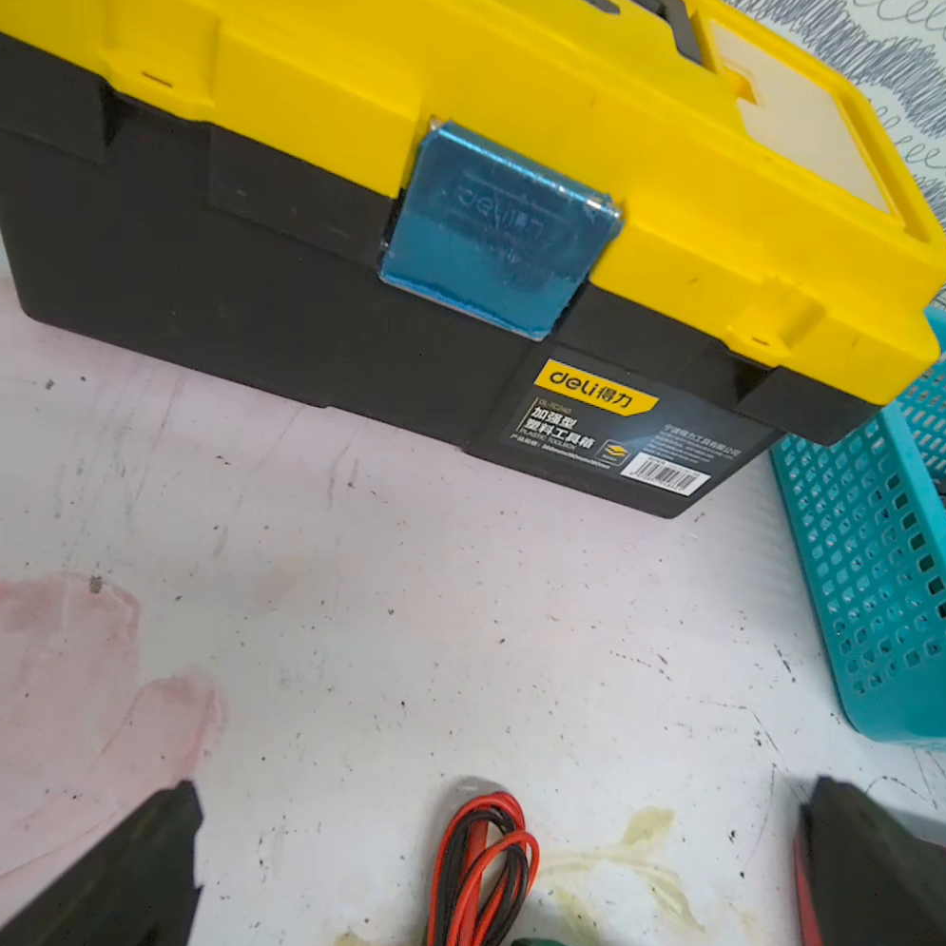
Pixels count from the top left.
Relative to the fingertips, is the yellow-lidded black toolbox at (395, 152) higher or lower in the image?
higher
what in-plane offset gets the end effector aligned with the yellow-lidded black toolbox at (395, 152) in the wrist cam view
left 3.2 cm, then up 7.9 cm
